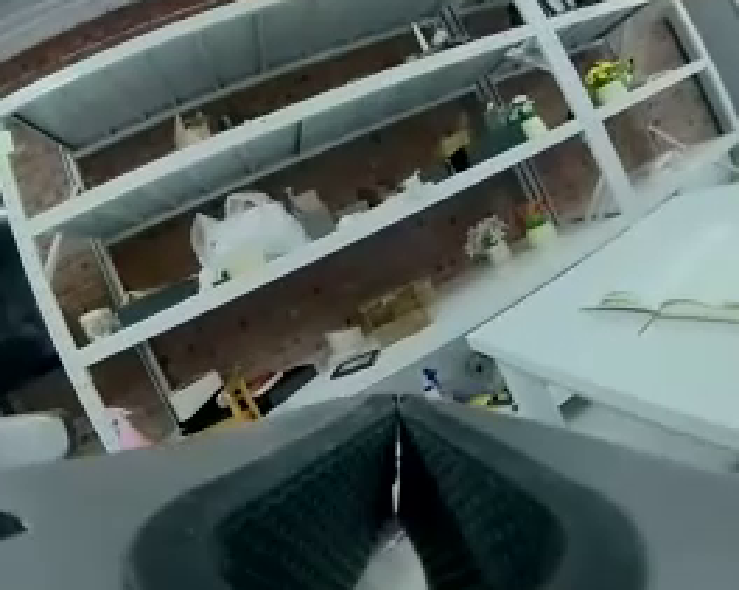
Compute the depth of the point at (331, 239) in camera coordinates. 1.27m
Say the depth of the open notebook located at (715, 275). 0.43m
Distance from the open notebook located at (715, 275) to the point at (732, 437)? 0.28m
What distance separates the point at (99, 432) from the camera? 1.19m
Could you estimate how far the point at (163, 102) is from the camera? 1.60m
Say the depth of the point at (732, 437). 0.25m
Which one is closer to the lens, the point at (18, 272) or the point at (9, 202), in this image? The point at (9, 202)
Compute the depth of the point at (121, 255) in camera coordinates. 1.74m
